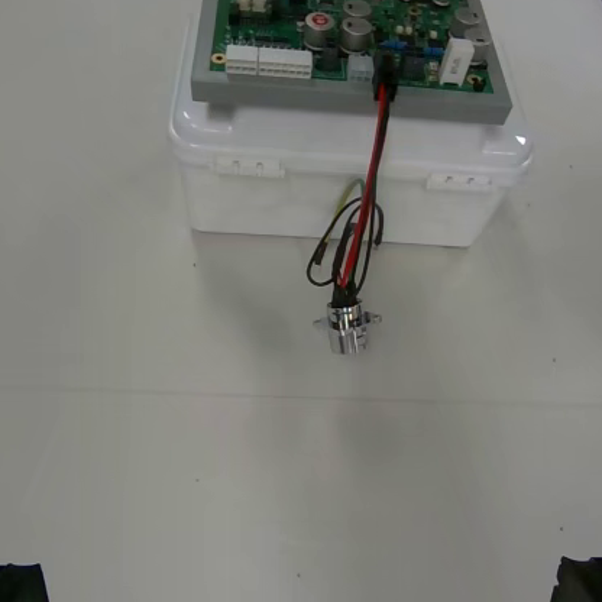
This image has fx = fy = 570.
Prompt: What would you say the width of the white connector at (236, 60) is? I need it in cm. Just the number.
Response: 1.8

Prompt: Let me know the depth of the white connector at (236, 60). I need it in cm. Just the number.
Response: 32.7

